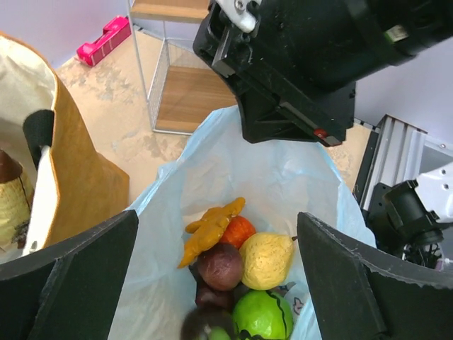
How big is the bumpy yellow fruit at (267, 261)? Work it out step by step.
True size ≈ 7.0 cm
Opposite edges: (267, 232), (267, 289)
Apparent size = 289 − 232 = 57 px
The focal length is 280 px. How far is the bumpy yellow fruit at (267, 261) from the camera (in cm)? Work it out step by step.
Distance = focal length × true size ÷ apparent size = 280 × 7.0 ÷ 57 = 34.4 cm
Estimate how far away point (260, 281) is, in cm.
34.3
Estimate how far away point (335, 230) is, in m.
0.112
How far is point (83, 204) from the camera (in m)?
0.273
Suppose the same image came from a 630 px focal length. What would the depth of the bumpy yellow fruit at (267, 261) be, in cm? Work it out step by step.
Distance = focal length × true size ÷ apparent size = 630 × 7.0 ÷ 57 = 77.4 cm
